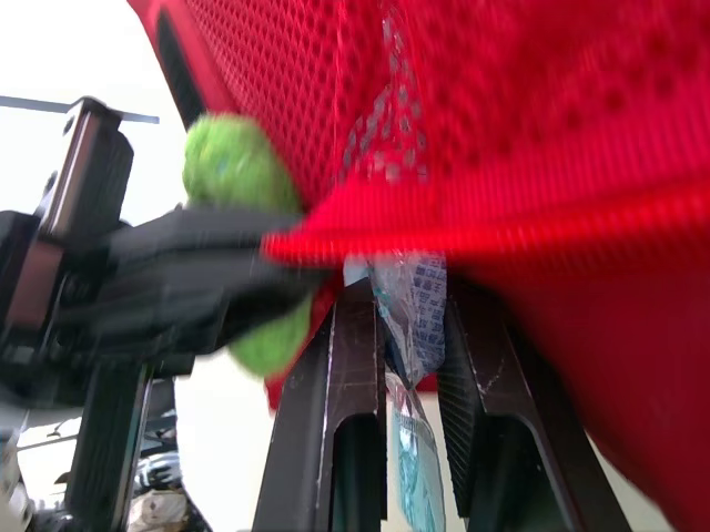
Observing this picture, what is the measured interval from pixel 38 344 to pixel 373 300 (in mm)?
85

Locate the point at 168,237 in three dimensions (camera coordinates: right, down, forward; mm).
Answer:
(-37, -5, 87)

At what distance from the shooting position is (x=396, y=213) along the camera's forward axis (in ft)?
0.223

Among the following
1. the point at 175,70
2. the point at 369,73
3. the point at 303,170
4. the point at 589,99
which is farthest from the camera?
the point at 175,70

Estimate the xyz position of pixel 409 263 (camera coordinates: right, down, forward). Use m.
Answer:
(0.009, 0.000, 0.071)

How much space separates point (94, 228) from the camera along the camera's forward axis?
11.5 centimetres

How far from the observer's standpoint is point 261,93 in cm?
11.8

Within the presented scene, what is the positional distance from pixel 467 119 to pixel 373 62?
0.026m

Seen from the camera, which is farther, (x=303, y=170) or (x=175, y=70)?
(x=175, y=70)

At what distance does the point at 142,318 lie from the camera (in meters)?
0.090

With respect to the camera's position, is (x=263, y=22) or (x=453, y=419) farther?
(x=263, y=22)

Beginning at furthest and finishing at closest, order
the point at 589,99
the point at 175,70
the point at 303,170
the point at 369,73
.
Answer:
the point at 175,70, the point at 303,170, the point at 369,73, the point at 589,99

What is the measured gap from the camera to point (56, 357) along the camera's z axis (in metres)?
0.105

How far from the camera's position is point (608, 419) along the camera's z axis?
68 mm

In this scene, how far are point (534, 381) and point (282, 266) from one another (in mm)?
46

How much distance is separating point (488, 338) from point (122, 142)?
0.127 metres

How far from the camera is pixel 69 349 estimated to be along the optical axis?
4.04 inches

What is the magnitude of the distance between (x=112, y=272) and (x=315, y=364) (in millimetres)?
58

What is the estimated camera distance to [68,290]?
0.101m

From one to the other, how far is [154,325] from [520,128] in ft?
0.257

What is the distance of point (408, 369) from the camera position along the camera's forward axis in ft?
0.240

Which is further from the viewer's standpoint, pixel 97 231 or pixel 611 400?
pixel 97 231

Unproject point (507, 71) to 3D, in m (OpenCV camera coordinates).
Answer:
(0.021, -0.027, 0.060)
